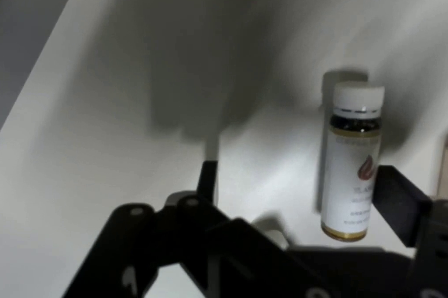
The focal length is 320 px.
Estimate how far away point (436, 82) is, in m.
0.163
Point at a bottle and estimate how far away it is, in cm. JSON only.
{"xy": [353, 138], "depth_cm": 14.9}
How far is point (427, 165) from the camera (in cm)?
17.8
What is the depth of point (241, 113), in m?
0.165
